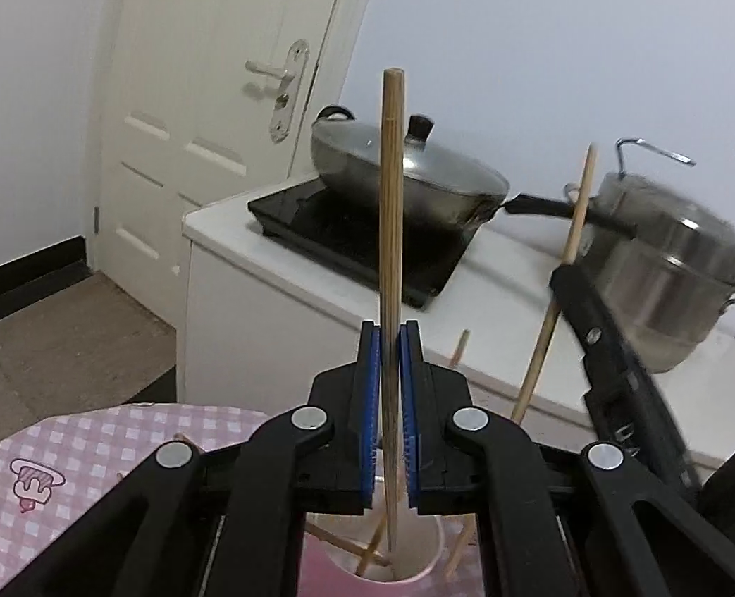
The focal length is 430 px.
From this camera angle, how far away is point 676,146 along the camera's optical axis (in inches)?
26.12

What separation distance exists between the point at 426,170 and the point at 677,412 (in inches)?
19.04

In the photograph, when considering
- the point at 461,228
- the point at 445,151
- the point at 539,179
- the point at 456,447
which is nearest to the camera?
the point at 456,447

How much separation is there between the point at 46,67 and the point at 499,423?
1.572 m

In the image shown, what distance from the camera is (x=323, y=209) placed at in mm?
617

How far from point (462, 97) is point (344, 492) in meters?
0.862

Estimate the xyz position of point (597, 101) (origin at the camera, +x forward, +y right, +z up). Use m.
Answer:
(0.695, 0.446, 0.365)

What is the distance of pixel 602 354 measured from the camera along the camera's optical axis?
0.149 metres

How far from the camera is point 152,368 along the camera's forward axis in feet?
4.153

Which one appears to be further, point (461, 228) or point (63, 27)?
point (63, 27)

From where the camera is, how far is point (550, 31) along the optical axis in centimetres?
67.0

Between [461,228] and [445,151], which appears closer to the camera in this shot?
[461,228]

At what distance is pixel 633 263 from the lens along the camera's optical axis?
0.497 metres

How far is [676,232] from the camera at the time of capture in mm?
443

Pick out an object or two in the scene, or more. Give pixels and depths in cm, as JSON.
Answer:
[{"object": "pink cup", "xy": [366, 584], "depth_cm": 20.2}, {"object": "upright chopstick", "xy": [392, 242], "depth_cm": 10.9}]

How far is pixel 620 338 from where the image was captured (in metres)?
0.153

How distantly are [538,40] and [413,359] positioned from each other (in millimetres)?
834

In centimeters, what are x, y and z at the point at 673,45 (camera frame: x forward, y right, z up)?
(58.1, 59.3, 46.2)
